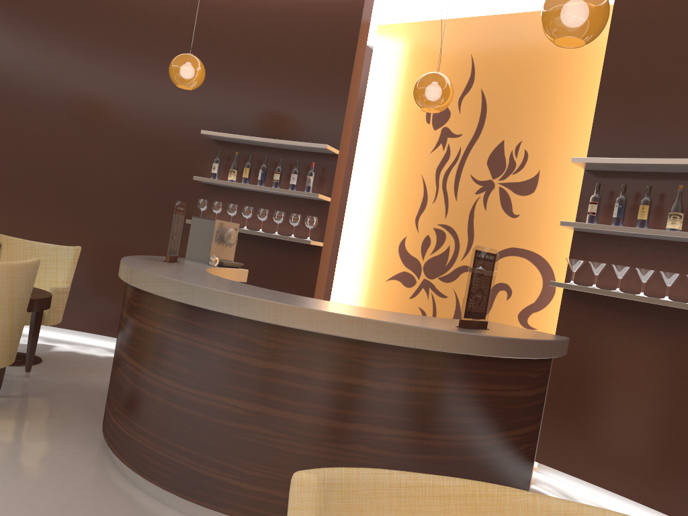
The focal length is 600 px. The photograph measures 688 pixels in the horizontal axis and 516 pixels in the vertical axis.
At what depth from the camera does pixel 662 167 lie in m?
3.81

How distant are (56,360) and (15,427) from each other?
5.70 ft

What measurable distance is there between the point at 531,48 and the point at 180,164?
3523mm

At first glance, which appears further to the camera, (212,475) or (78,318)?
(78,318)

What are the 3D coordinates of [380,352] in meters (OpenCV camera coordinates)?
(0.17, 0.43, 2.69)

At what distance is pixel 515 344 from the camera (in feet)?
9.47

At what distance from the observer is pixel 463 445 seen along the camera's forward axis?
2846 millimetres

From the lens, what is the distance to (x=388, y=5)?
5988 millimetres

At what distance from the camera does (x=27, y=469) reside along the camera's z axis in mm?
3047

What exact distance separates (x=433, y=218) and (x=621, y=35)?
7.39 feet

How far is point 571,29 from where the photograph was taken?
2662 millimetres

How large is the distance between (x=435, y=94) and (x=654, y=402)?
2527 mm

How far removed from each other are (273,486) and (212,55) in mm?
4578

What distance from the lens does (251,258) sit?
5.81m

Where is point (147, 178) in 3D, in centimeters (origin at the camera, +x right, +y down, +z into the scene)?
(-199, -81, 603)

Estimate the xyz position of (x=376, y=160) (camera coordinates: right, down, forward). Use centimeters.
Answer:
(34, -102, 622)

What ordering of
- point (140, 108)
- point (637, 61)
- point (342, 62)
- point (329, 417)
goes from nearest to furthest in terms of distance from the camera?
point (329, 417) → point (637, 61) → point (342, 62) → point (140, 108)

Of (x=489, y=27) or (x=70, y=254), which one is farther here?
(x=489, y=27)

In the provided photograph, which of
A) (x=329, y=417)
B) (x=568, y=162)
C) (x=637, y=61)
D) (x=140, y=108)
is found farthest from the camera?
(x=140, y=108)

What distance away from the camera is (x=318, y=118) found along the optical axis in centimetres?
563

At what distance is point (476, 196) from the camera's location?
18.2 feet

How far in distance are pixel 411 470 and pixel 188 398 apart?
110cm

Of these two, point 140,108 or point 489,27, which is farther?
point 140,108
